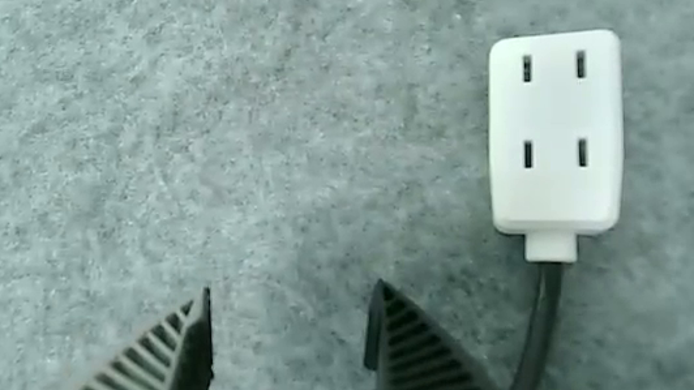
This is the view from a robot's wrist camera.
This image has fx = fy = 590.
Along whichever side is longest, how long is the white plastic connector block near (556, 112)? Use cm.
5.6 cm

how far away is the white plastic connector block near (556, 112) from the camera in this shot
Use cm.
14.3 cm

